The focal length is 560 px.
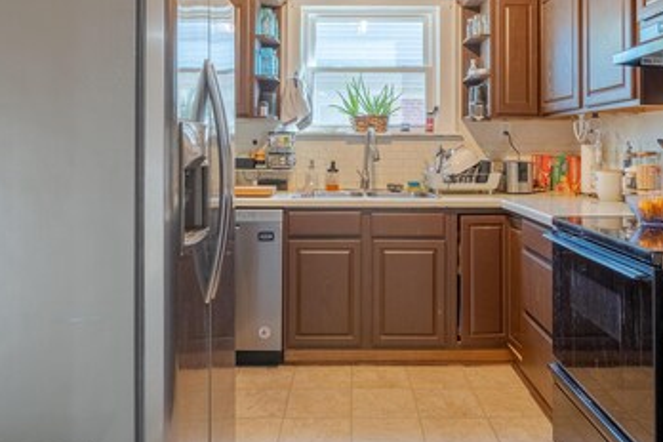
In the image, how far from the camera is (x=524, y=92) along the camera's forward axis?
337 cm

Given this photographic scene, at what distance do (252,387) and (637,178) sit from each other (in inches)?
87.8

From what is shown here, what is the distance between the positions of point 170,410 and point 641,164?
2.56 m

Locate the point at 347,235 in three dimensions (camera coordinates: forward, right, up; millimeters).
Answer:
(3148, 95, -67)

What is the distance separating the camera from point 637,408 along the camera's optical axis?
162 cm

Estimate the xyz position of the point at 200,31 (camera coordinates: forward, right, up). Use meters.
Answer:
(1.52, -0.36, 0.53)

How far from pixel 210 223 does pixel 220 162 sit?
20 cm

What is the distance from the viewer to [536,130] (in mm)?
3652

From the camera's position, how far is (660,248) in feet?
5.00

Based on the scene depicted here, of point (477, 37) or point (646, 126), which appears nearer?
point (646, 126)

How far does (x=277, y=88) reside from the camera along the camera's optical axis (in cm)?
366

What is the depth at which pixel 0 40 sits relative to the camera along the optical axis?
1.29m

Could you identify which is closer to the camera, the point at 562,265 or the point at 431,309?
the point at 562,265

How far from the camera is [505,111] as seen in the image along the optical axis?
3.40 meters

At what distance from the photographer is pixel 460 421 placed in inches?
102

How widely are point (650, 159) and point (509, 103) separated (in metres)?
0.89

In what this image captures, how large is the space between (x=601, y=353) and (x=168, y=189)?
56.6 inches

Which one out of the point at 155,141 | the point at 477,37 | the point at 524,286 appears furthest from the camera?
the point at 477,37

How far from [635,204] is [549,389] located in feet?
3.04

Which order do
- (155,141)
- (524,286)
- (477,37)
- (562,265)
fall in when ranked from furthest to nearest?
(477,37)
(524,286)
(562,265)
(155,141)

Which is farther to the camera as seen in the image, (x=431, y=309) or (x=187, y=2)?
(x=431, y=309)

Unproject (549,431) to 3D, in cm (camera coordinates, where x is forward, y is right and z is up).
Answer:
(247, 93, -88)

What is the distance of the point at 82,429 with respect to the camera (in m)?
1.39
